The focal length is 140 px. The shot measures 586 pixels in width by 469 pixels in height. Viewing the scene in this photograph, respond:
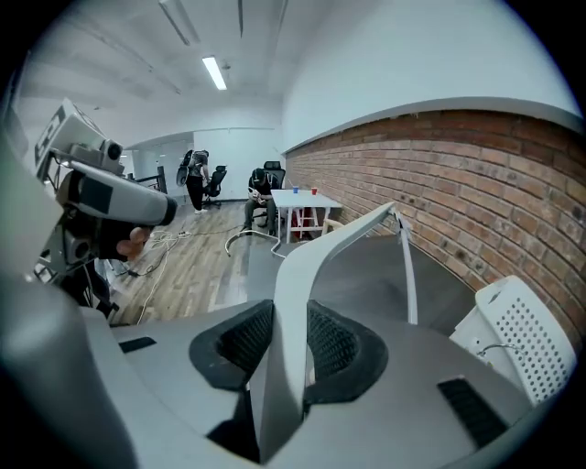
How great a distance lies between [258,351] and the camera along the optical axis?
7.9cm

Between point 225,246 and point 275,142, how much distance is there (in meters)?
3.14

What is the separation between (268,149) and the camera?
11.341ft

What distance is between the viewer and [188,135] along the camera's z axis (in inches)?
113.93

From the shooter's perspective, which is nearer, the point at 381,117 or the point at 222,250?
the point at 381,117

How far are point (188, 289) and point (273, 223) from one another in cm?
147.0

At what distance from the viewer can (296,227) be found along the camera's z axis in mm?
1269

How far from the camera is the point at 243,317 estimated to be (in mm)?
75

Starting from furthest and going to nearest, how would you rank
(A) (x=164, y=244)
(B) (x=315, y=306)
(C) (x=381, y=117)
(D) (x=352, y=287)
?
(A) (x=164, y=244) > (C) (x=381, y=117) > (D) (x=352, y=287) > (B) (x=315, y=306)

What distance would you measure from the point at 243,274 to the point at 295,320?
1.45 metres

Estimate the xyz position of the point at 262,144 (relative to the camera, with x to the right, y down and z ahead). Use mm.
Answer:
(-774, -2396, 3368)

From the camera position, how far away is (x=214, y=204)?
3.58m

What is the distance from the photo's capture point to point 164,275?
120.2 cm

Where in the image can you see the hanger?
(303, 266)

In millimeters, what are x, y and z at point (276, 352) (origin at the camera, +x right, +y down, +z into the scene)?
(-11, 94, 88)

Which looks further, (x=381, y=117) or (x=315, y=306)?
(x=381, y=117)

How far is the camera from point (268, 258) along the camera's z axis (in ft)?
1.54

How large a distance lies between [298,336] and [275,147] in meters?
4.16
